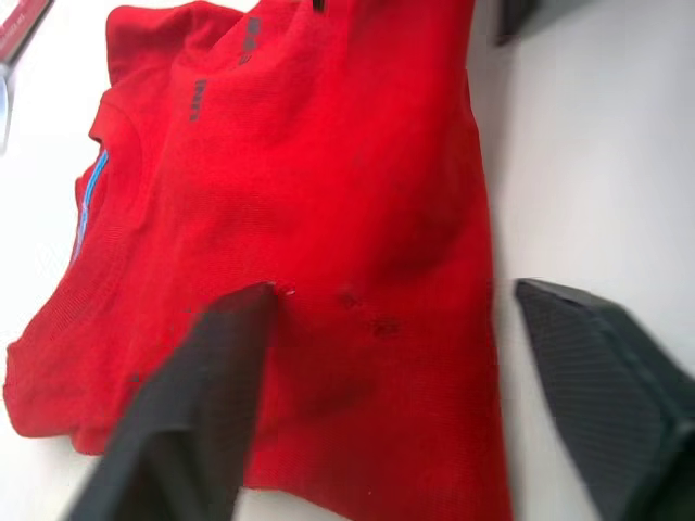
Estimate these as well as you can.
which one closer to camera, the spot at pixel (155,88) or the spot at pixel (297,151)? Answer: the spot at pixel (297,151)
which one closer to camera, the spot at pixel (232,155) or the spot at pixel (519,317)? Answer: the spot at pixel (519,317)
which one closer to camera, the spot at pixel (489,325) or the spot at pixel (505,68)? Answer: the spot at pixel (489,325)
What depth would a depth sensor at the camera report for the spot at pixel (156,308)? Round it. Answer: 13 centimeters
